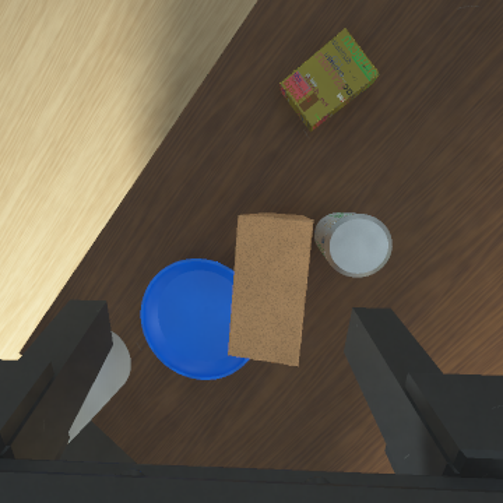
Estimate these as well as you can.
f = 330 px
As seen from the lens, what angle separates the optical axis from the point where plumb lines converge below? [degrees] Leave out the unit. 10
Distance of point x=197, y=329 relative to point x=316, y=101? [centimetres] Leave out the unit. 31.5
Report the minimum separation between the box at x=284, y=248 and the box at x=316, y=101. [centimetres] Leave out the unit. 9.8
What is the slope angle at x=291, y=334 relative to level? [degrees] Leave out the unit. 0
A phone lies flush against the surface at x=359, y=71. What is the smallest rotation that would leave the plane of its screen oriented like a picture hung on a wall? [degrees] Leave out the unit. 90
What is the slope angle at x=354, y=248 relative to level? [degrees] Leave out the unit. 0
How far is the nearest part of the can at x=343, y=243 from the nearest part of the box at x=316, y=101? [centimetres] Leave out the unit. 10.0
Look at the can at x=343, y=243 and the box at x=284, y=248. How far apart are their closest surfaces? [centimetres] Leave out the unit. 1.6
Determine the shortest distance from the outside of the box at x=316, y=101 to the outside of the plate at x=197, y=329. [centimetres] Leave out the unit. 18.9
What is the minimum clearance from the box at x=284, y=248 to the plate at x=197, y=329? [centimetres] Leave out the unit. 1.0
